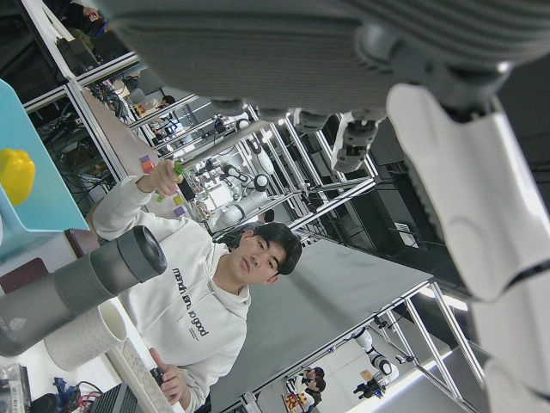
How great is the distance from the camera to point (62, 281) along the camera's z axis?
51.4 centimetres

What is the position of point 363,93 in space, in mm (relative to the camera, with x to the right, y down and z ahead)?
(21, -27, 95)

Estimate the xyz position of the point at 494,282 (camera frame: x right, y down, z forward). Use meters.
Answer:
(0.048, 0.017, 0.087)

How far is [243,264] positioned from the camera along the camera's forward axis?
1.290 metres

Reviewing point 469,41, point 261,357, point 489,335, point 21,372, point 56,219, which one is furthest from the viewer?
point 261,357

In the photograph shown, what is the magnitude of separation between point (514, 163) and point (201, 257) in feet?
4.345

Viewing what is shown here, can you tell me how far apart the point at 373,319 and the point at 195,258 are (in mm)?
1244

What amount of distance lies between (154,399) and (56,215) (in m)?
0.423

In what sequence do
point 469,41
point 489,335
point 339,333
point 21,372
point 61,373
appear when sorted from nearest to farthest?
point 469,41 < point 489,335 < point 21,372 < point 61,373 < point 339,333

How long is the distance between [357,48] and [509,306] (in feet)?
0.211

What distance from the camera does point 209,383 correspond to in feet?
4.205

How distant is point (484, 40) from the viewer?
2.60 inches

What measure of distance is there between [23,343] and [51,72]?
6.245ft

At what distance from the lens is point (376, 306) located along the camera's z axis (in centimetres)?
222.4

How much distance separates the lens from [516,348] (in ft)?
0.292

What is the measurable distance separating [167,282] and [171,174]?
0.410 metres

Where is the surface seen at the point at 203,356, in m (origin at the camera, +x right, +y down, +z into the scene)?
(-0.237, 0.491, 1.284)

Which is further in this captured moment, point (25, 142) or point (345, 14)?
point (25, 142)

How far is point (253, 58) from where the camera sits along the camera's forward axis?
0.086 m

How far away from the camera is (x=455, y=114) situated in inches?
2.97

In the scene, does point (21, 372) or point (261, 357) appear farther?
point (261, 357)

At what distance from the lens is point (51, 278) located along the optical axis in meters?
0.519

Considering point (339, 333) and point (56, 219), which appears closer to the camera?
point (56, 219)
